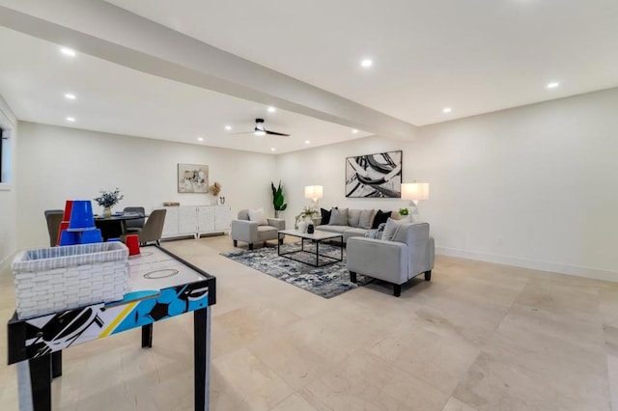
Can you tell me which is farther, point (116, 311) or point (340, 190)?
point (340, 190)

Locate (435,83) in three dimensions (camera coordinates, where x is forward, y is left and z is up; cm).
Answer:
(343, -162, 157)

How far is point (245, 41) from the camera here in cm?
251

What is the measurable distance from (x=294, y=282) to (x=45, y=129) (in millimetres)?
5971

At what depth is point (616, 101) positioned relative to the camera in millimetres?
3580

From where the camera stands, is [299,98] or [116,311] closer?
[116,311]

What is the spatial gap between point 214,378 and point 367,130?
4.16m

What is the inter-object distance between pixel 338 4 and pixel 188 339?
2933 millimetres

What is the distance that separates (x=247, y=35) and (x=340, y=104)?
179 centimetres

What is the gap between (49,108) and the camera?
14.4ft

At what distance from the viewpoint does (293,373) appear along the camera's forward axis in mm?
1782

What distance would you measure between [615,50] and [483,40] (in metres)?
1.47

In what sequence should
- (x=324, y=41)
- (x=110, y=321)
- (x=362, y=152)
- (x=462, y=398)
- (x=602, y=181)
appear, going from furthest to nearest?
(x=362, y=152) → (x=602, y=181) → (x=324, y=41) → (x=462, y=398) → (x=110, y=321)

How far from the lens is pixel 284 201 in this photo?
29.1ft

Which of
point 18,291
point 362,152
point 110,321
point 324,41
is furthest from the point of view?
point 362,152

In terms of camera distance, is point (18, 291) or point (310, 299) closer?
point (18, 291)

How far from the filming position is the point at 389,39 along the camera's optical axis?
97.8 inches

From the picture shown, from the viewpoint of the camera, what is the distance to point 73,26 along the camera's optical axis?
1.88 metres

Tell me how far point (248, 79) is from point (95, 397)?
9.38ft

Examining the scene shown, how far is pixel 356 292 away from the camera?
10.5ft

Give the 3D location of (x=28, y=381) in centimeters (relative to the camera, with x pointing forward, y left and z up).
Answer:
(90, 95, -59)

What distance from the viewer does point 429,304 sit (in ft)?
9.43

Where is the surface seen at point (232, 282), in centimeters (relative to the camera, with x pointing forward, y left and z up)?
(355, 102, -102)
